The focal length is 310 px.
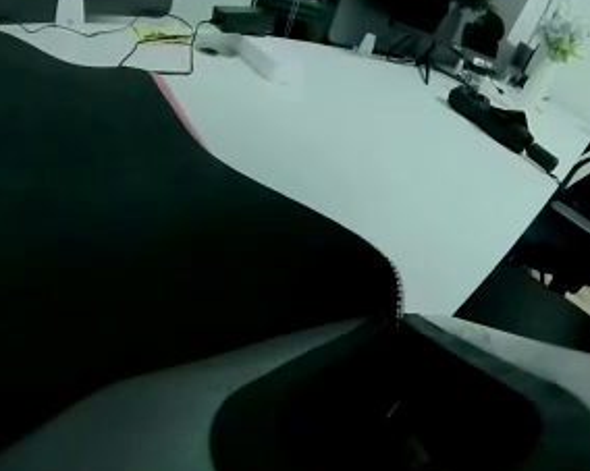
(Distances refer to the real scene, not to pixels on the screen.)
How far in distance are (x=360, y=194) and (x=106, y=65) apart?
0.35 meters

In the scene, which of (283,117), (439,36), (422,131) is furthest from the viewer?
(439,36)

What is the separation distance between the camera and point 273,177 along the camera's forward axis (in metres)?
0.28

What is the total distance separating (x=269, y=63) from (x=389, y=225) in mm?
306

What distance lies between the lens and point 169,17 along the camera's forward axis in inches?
18.85

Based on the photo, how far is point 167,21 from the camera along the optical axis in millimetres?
469

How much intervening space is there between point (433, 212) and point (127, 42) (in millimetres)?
479

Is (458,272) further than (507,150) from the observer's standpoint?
No

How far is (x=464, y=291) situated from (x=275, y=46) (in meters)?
0.51

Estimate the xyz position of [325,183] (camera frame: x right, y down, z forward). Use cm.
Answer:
(2.7, -4.7, 28.8)

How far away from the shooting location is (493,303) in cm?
61.3

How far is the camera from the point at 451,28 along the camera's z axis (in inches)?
26.21

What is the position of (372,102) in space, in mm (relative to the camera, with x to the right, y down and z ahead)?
(122, -218, 474)

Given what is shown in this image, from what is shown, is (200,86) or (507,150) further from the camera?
(507,150)

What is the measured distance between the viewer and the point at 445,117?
0.53 metres

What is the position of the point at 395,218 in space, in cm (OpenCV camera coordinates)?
(9.0, -1.3, 27.5)

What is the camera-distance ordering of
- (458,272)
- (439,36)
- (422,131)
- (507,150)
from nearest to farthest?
1. (458,272)
2. (422,131)
3. (507,150)
4. (439,36)

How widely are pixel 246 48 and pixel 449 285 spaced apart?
444mm

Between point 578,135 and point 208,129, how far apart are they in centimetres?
159.5

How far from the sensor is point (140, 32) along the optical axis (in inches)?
16.86

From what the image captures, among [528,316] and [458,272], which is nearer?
[458,272]

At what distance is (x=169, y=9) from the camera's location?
46.2 cm

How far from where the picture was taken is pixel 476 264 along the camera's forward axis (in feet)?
0.84
